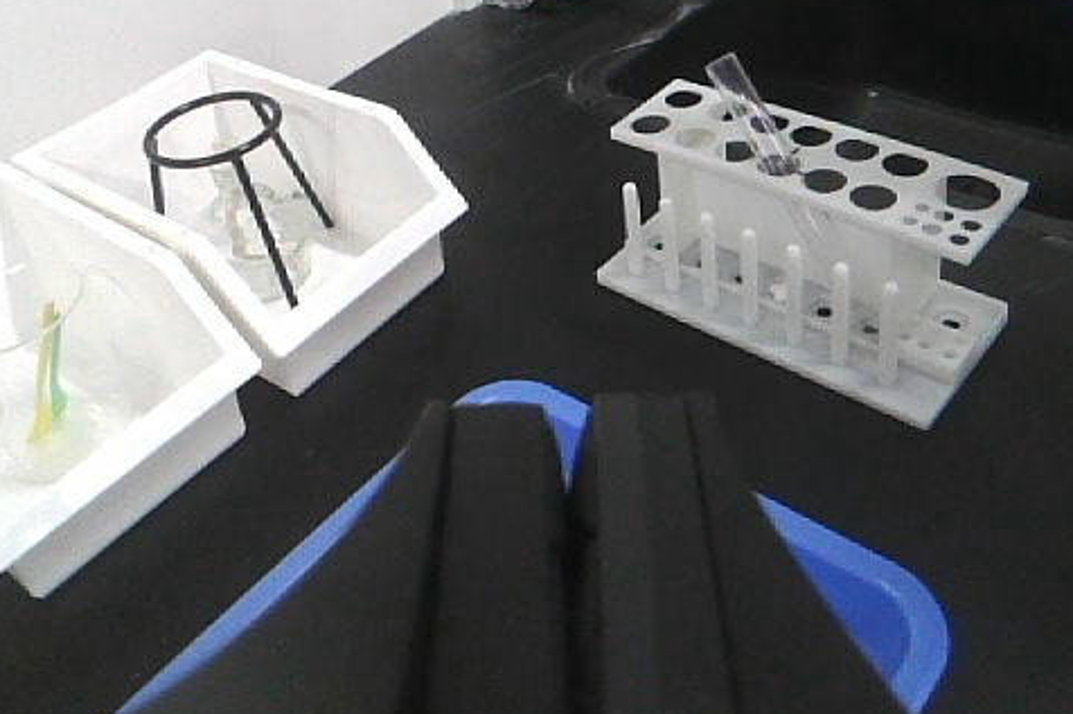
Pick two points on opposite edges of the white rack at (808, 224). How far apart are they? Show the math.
Physical span ≈ 13.7 cm
Edges: (766, 356), (841, 125)
Span in pixels = √((841 − 766)² + (356 − 125)²) = 243 px
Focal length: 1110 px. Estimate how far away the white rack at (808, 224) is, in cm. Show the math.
Depth = focal length × physical span ÷ span in pixels = 1110 × 13.7 ÷ 243 = 62.6 cm
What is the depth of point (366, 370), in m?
0.658
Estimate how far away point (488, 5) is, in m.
1.036
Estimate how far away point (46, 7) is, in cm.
74.4
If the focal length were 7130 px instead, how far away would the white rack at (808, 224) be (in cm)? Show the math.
Depth = focal length × physical span ÷ span in pixels = 7130 × 13.7 ÷ 243 = 402.0 cm
